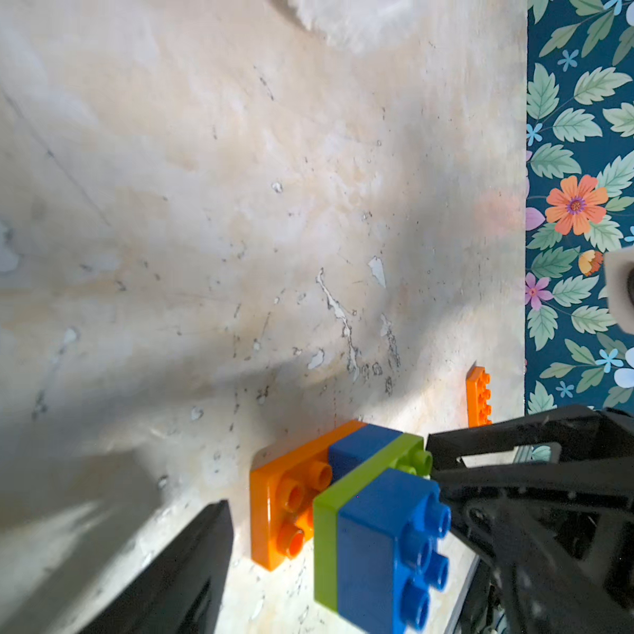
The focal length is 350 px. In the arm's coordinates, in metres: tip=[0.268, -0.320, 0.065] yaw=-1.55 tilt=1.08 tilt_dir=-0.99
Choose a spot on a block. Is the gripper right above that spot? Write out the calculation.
Block: pixel (373, 527)
Going straight down, the gripper lands at: (257, 482)
Gap right in the image ≈ 0.004 m
Gap up in the image ≈ -0.004 m
Image right, in the arm's axes = (cos(yaw), sin(yaw)) = (cos(-1.55), sin(-1.55)) = (0.021, -1.000)
Image up, in the arm's axes = (-sin(yaw), cos(yaw)) = (1.000, 0.021)
Move = gap right × image right + gap up × image up = 0.004 × (0.021, -1.000) + (-0.004) × (1.000, 0.021) = (-0.004, -0.004) m
New position = tip + move = (0.268, -0.320) + (-0.004, -0.004) = (0.264, -0.324) m
Length of the move = √((-0.004)² + (-0.004)²) = 0.006 m
Lined up (within 0.02 m)? 0.006 < 0.02, so yes
